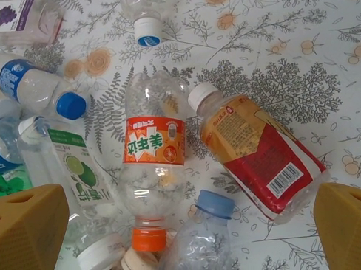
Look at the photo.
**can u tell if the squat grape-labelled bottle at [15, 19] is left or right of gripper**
Left.

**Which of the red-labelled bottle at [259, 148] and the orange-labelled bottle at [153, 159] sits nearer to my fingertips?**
The red-labelled bottle.

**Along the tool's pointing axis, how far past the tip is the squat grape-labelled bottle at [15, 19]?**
343 millimetres.

